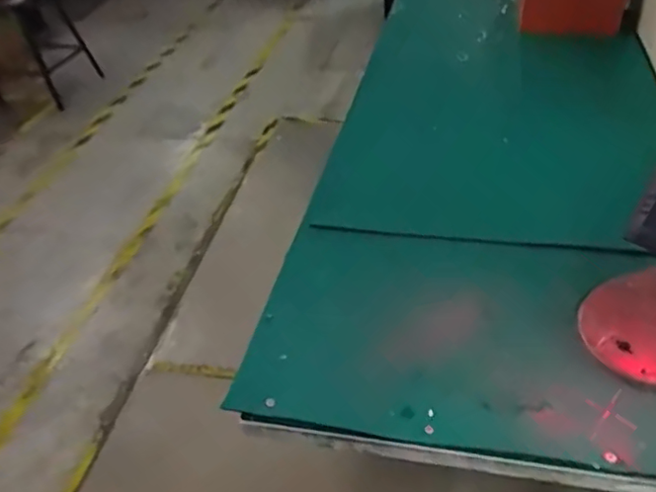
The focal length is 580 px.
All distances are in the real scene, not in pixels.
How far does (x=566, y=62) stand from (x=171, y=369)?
1.093 m

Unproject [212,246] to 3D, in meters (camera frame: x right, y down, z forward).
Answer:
(-0.347, 0.002, 1.775)

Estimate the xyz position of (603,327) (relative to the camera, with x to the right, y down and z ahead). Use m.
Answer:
(0.223, 0.066, 0.455)

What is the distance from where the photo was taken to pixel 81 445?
137.8cm

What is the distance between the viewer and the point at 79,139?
7.058 ft

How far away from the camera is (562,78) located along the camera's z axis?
35.98 inches

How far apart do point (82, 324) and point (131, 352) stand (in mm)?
216

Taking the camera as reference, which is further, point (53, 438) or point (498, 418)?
point (53, 438)

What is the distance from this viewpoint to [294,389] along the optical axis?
480 millimetres

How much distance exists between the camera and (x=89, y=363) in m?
1.469

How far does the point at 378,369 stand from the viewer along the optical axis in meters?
0.499

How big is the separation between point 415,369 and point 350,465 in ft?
3.394

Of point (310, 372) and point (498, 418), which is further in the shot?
point (310, 372)

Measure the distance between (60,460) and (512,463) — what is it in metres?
1.273

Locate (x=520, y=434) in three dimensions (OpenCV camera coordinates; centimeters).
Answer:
(14.1, 13.8, 41.5)

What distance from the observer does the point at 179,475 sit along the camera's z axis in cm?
137.8

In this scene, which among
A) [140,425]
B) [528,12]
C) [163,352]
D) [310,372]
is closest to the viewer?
[310,372]

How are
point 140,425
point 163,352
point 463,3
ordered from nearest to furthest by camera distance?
point 463,3 → point 140,425 → point 163,352

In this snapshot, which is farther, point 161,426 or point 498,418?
point 161,426

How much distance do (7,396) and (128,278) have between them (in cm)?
40.8

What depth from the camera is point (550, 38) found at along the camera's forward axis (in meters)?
0.906

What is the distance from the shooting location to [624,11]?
88.4cm

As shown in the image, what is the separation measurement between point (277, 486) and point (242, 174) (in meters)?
1.052
